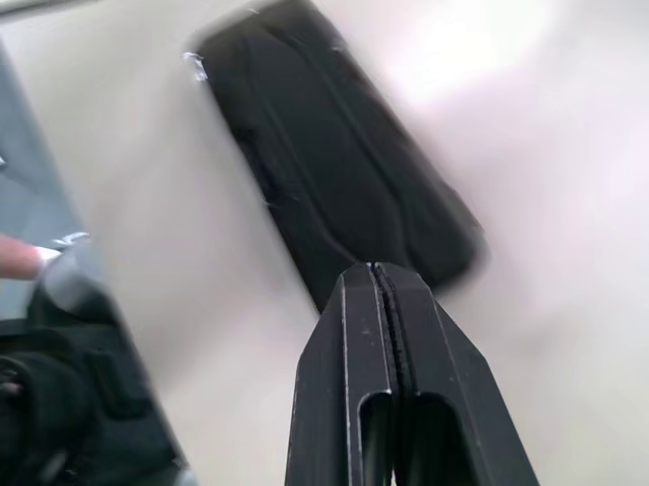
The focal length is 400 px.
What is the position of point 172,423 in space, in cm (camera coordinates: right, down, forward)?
(-7.2, 8.9, 19.4)

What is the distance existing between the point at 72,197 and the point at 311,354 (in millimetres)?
251

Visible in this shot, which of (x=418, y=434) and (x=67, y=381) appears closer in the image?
(x=418, y=434)

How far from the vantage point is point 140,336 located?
216 millimetres

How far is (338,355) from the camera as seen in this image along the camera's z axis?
0.063 meters

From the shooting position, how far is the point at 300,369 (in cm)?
6.5

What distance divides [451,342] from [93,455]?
1.091 feet

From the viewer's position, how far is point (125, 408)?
31.7cm

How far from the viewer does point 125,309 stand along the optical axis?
0.224 meters

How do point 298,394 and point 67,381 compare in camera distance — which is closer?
point 298,394

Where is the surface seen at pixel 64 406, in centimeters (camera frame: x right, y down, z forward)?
(-18.8, 12.2, 29.2)

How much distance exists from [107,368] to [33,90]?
0.223 metres

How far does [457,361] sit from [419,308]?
1.2 cm

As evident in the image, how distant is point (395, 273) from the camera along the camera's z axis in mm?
81

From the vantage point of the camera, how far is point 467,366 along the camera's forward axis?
0.061m

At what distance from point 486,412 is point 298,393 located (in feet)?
0.088

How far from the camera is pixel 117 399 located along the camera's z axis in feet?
1.041

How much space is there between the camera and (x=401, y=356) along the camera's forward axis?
62 millimetres

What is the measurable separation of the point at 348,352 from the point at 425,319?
15 mm

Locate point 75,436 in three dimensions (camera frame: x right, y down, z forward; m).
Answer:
(-0.180, 0.144, 0.291)
